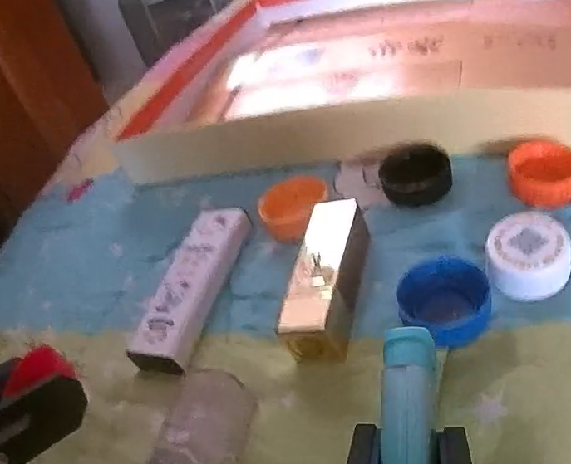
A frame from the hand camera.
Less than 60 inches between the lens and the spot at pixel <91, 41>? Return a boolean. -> false
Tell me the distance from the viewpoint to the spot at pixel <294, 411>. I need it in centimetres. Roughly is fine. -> 16 centimetres
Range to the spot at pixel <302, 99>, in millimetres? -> 305 millimetres
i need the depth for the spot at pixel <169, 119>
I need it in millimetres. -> 333 millimetres
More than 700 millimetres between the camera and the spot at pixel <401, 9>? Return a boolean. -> false
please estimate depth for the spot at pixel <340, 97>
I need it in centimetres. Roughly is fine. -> 29 centimetres
